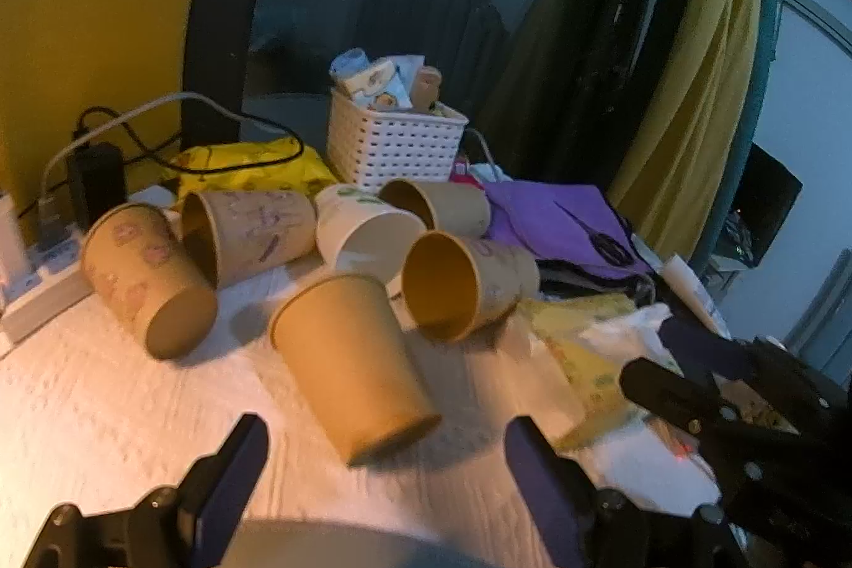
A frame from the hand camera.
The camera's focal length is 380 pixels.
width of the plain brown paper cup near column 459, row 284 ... 8 centimeters
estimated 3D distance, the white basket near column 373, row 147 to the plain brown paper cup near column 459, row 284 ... 13 centimeters
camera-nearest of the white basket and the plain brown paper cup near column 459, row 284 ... The plain brown paper cup
